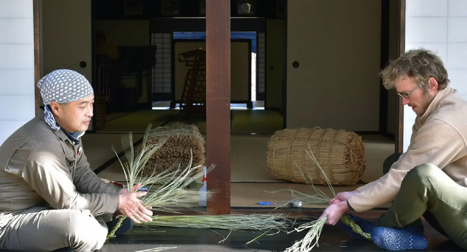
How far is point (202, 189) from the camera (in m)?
3.115
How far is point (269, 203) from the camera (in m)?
3.350
